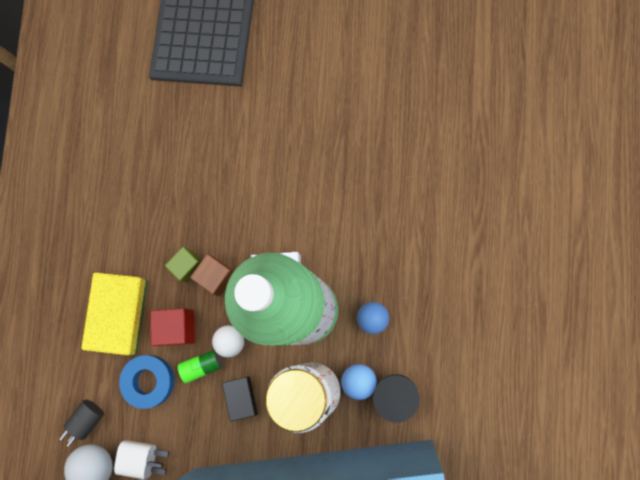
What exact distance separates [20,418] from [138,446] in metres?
0.178

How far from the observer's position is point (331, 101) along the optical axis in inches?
35.94

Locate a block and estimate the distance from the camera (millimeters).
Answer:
(212, 275), 858 millimeters

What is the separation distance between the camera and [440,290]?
0.859 metres

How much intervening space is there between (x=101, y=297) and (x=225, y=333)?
174 millimetres

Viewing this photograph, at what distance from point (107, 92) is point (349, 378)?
1.699ft

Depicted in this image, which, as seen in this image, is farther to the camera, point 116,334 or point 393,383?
point 116,334

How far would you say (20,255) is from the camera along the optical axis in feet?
3.057

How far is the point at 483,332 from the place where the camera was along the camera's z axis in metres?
0.845

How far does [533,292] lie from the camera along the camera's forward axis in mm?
845

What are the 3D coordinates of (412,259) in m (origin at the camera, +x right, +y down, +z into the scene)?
(0.118, 0.025, 0.869)

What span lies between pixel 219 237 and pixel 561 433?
0.492 metres

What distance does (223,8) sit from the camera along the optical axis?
934mm

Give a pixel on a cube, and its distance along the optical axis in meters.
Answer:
[172,327], 0.847 meters

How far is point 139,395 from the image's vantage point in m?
0.865

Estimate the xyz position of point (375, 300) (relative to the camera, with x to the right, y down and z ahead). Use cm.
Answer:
(7.1, 7.7, 86.7)

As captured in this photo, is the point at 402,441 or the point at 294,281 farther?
the point at 402,441

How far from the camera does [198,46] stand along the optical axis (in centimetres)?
93.2

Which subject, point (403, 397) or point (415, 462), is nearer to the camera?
point (415, 462)
